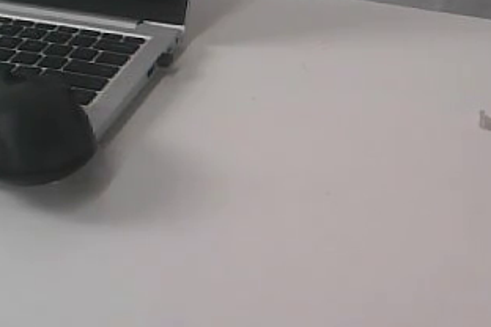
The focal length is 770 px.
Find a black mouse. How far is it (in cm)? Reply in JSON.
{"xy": [27, 134], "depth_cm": 40.9}
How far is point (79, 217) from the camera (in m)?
0.42
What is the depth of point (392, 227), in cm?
43.4
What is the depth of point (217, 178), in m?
0.46
